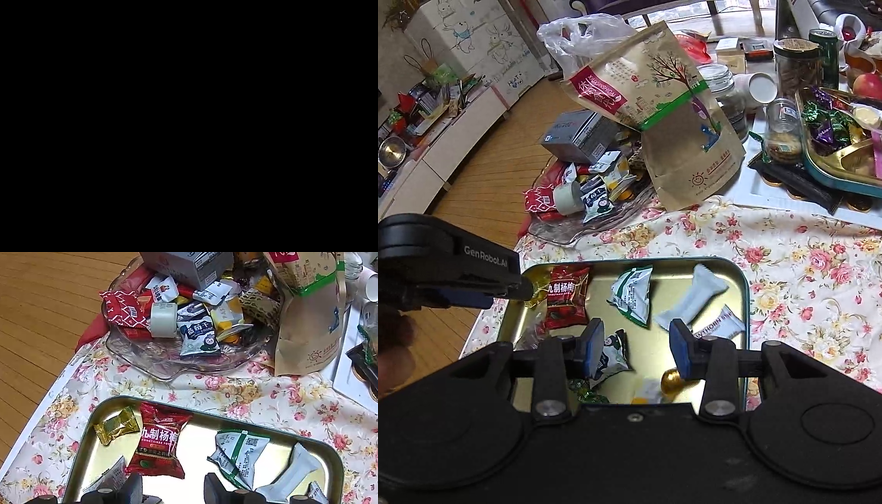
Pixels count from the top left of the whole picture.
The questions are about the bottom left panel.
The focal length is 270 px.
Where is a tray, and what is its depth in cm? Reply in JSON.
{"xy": [338, 470], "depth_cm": 28.5}
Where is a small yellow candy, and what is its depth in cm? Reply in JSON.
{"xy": [116, 429], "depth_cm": 32.1}
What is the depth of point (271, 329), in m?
0.34
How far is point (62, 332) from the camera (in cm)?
79.0
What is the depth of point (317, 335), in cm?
29.7
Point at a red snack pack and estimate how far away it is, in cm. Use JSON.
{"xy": [160, 444], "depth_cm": 29.7}
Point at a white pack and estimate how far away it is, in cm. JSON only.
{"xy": [290, 473], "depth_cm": 29.1}
